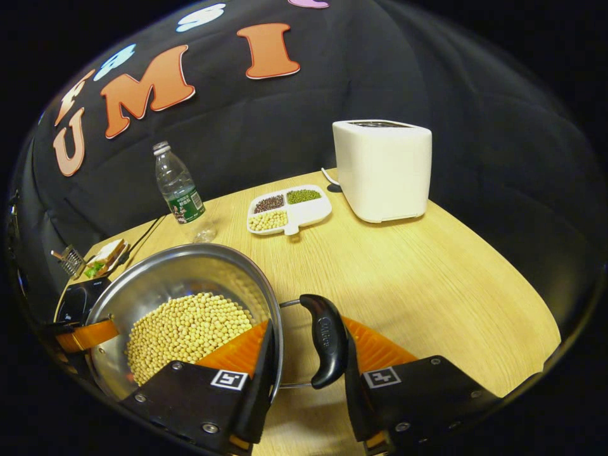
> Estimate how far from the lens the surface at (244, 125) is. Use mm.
~544 millimetres
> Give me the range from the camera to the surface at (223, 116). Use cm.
~51.3 centimetres
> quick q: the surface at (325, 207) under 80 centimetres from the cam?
Yes
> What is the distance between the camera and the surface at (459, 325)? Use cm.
~14.3 centimetres
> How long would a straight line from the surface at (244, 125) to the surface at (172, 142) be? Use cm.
~24.7 centimetres
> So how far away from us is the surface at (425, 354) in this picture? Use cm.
~13.2 centimetres
